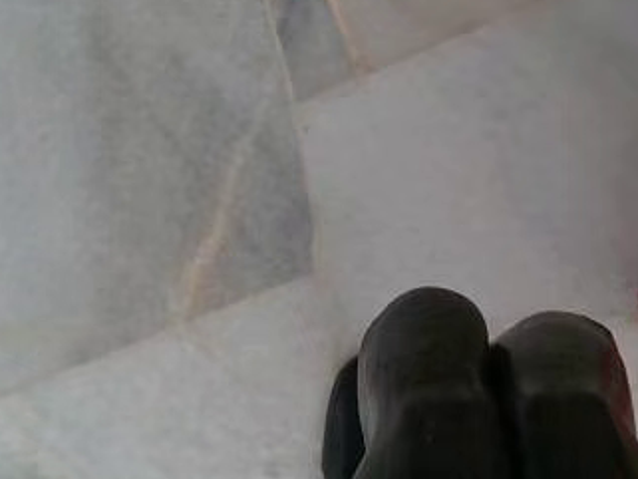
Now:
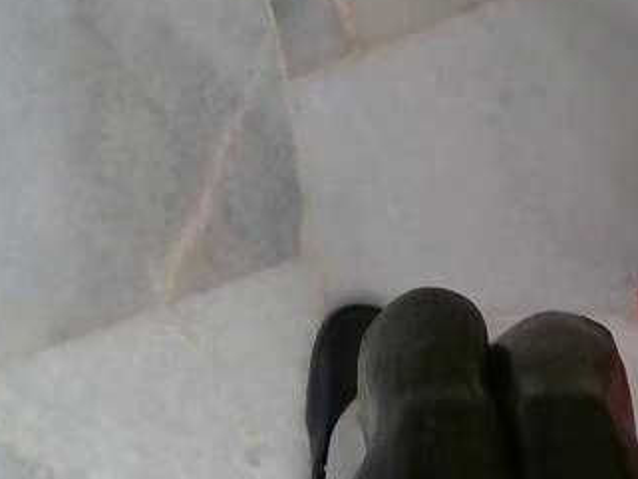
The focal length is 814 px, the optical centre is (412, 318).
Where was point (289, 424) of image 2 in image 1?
[305, 436]
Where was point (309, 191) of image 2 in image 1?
[318, 209]
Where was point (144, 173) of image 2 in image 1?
[158, 197]
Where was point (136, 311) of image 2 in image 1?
[153, 330]
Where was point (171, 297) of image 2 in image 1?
[188, 315]
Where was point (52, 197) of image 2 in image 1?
[70, 222]
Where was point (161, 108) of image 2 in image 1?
[174, 133]
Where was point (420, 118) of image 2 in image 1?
[423, 135]
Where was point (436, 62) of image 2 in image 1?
[436, 82]
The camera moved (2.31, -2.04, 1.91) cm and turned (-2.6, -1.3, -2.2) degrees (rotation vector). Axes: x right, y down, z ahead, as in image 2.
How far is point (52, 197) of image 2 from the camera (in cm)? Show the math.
Same point in image 1: (70, 222)
Lens distortion: small
Without the rotation = (70, 222) rotated by (2.6, 1.3, 2.2) degrees = (94, 173)
Shift in x = 94 - 52 = 42 px
Pixels from centre = 94 - 412 = -318 px
Depth = (focal length · move right - pixels from centre · move ahead) / shift = (814 · 2.31 - (-318) · 1.91) / 42 = (1880.34 - (-607.38)) / 42 = 2487.72 / 42 = 59.2 cm
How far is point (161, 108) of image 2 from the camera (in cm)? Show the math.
Same point in image 1: (174, 133)
Lens distortion: small
Without the rotation = (174, 133) rotated by (2.6, 1.3, 2.2) degrees = (199, 86)
Shift in x = 199 - 161 = 38 px
Pixels from centre = 199 - 412 = -213 px
Depth = (focal length · move right - pixels from centre · move ahead) / shift = (814 · 2.31 - (-213) · 1.91) / 38 = (1880.34 - (-406.83)) / 38 = 2287.17 / 38 = 60.2 cm
